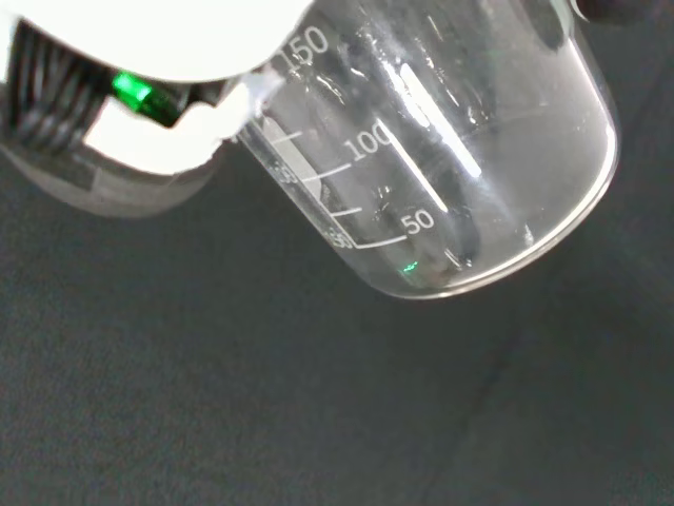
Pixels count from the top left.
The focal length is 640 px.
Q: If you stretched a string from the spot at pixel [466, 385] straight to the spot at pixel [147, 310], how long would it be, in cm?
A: 17.6
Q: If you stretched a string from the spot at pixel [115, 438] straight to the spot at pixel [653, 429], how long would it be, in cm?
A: 33.4
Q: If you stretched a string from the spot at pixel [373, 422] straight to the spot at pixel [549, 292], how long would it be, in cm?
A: 12.6
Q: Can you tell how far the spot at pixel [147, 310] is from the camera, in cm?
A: 27.5
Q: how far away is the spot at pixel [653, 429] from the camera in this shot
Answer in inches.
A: 16.6
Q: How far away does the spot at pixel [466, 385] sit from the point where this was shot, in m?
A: 0.352
